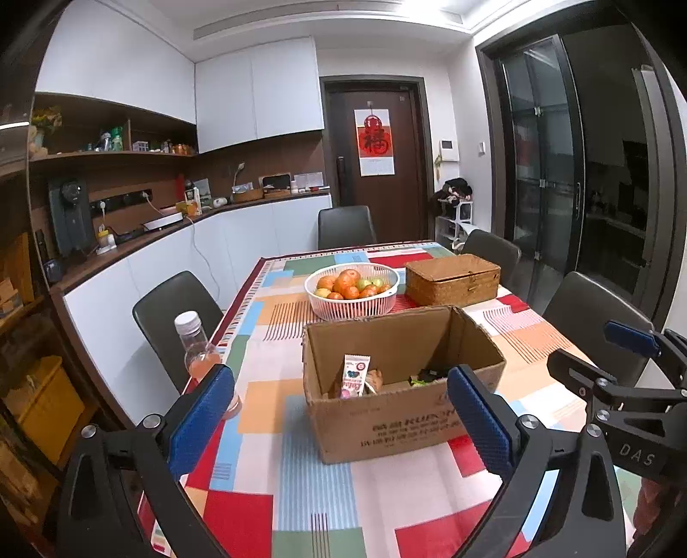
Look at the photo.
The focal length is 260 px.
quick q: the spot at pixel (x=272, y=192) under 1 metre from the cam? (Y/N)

N

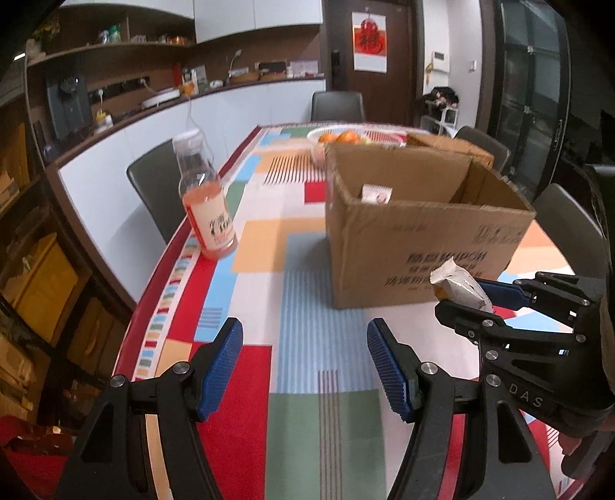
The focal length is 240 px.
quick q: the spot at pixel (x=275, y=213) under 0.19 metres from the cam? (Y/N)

N

